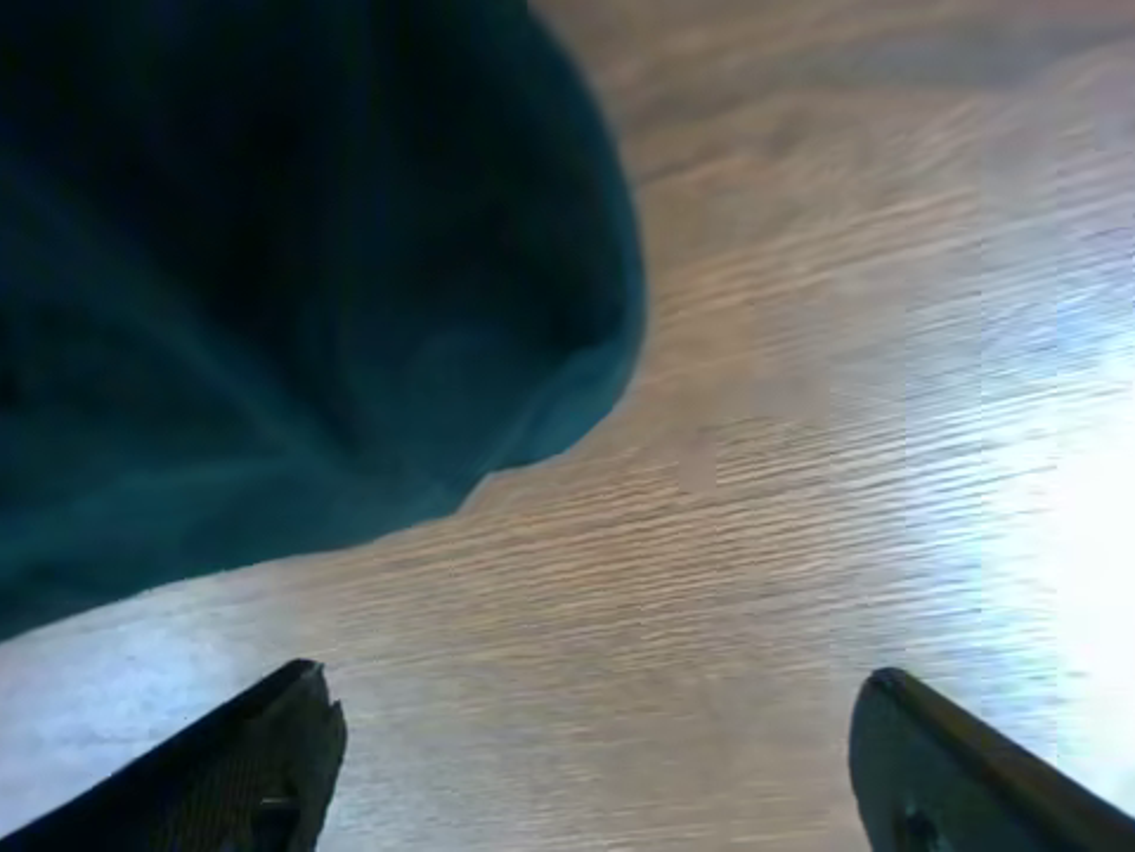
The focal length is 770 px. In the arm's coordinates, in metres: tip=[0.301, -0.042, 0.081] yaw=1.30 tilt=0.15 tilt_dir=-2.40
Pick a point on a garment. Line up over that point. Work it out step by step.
Garment: at (249, 282)
Where the gripper would land: (649, 439)
Gap right in the picture ≈ -0.091 m
Gap up in the picture ≈ 0.036 m
Picture right, in the arm's axes = (cos(yaw), sin(yaw)) = (cos(1.30), sin(1.30)) = (0.267, 0.964)
Picture up, in the arm's axes = (-sin(yaw), cos(yaw)) = (-0.964, 0.267)
Move = gap right × picture right + gap up × picture up = -0.091 × (0.267, 0.964) + 0.036 × (-0.964, 0.267) = (-0.059, -0.078) m
Goal = tip + move = (0.301, -0.042) + (-0.059, -0.078) = (0.242, -0.120) m
Length of the move = √((-0.059)² + (-0.078)²) = 0.098 m
Lined up to begin with (within 0.02 m)? 0.098 ≥ 0.02, so no
